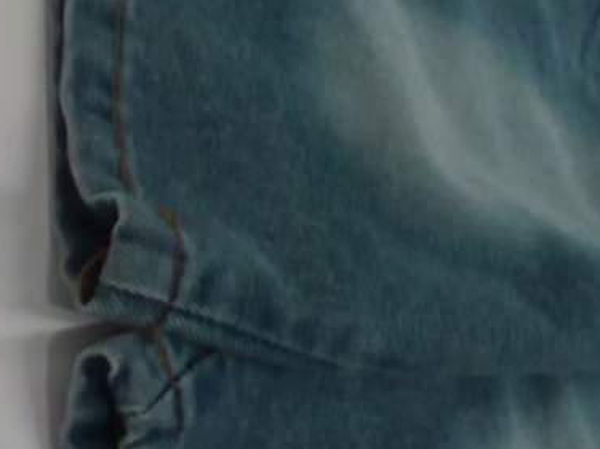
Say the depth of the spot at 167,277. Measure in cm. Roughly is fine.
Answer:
20 cm
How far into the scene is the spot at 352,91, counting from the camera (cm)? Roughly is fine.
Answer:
27 cm
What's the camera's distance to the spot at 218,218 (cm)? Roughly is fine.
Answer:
22 cm
